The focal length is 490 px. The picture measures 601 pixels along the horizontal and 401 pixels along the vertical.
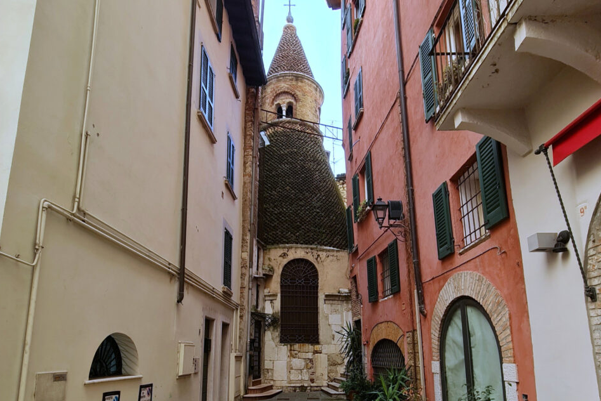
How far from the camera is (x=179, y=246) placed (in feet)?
26.0

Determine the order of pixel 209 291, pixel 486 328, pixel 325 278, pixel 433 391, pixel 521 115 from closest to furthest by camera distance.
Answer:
pixel 521 115, pixel 486 328, pixel 433 391, pixel 209 291, pixel 325 278

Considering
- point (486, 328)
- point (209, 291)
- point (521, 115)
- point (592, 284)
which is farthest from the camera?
point (209, 291)

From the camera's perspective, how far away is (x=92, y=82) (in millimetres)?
5061

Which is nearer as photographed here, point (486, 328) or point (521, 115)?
point (521, 115)

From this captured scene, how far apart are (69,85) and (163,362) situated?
4147 millimetres

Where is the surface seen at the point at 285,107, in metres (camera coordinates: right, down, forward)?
(-0.80, -5.07, 26.95)

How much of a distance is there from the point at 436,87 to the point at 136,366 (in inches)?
210

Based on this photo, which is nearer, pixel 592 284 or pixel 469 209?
pixel 592 284

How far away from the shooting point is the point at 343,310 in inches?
755

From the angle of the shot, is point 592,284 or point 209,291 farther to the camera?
point 209,291

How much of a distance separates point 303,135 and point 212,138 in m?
14.5

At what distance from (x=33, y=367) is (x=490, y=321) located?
4.94 m

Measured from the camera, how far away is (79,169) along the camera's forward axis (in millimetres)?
4753

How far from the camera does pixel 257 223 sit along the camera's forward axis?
19.4m

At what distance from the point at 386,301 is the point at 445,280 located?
11.8 feet

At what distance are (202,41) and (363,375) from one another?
8.86 meters

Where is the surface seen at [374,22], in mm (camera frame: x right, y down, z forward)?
(1810, -4341, 12088)

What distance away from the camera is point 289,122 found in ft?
82.8

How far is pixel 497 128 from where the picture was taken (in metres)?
5.09

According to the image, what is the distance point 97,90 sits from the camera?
17.1ft

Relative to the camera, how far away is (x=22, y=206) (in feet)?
12.5

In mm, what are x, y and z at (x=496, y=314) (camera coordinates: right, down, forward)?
(2287, 1330, 5753)
